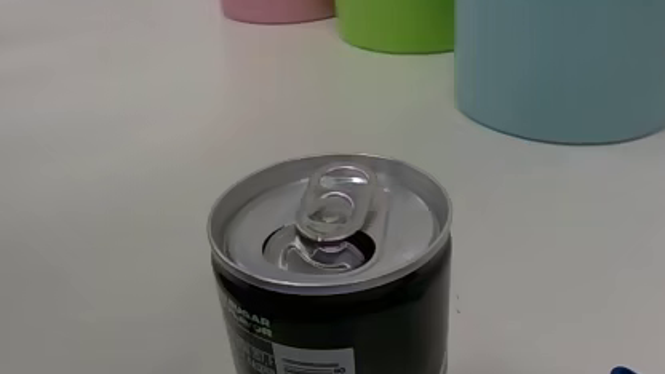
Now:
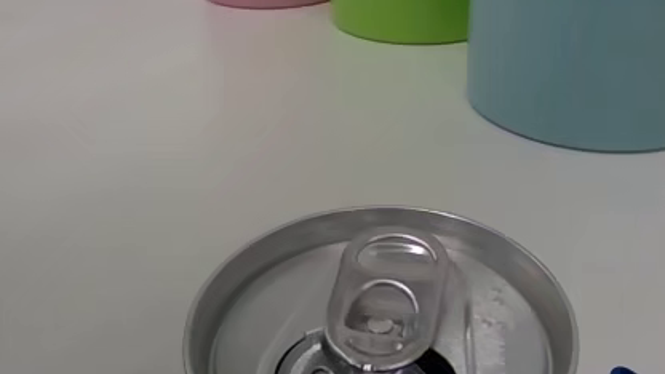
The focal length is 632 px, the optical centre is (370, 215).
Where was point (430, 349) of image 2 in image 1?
[361, 231]
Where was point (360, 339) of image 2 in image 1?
[317, 225]
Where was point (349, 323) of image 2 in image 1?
[310, 216]
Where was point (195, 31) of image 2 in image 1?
[215, 44]
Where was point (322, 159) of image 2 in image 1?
[324, 152]
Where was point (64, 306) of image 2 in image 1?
[108, 267]
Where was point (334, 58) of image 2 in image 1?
[339, 67]
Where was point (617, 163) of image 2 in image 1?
[581, 153]
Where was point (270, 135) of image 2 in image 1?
[280, 133]
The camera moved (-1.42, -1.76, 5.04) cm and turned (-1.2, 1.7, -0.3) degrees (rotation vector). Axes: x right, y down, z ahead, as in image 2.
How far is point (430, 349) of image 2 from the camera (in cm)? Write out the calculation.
Same point in image 1: (361, 231)
Lens distortion: small
With the camera's turn undone = (361, 231) rotated by (1.2, -1.7, 0.3) degrees = (342, 218)
Shift in y = 218 − 349 = -131 px
Pixels from centre = 218 − 215 = 3 px
Depth = (focal length × move down − pixels from centre × move ahead) ÷ shift = (632 × (-1.76) − 3 × 5.04) ÷ (-131) = (-1112.32 − 15.12) ÷ (-131) = -1127.44 ÷ (-131) = 8.6 cm
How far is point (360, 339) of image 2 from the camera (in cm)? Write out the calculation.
Same point in image 1: (317, 225)
Lens distortion: small
With the camera's turn undone = (317, 225) rotated by (1.2, -1.7, 0.3) degrees = (298, 211)
Shift in y = 211 − 339 = -128 px
Pixels from centre = 211 − 215 = -4 px
Depth = (focal length × move down − pixels from centre × move ahead) ÷ shift = (632 × (-1.76) − (-4) × 5.04) ÷ (-128) = (-1112.32 − (-20.16)) ÷ (-128) = -1092.16 ÷ (-128) = 8.5 cm
